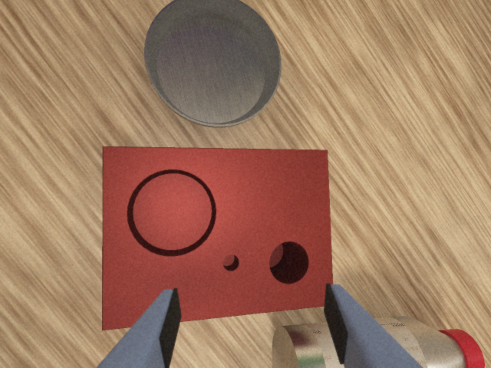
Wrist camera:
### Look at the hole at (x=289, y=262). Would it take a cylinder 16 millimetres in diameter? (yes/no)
Yes

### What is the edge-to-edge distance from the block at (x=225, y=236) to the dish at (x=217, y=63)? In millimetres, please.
18

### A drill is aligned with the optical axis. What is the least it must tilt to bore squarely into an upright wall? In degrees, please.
77

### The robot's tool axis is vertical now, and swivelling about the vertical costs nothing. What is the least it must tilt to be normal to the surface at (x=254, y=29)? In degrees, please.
68

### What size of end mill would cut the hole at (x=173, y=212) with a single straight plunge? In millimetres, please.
44

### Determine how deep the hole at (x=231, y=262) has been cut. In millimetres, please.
14

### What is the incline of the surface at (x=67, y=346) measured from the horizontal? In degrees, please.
0

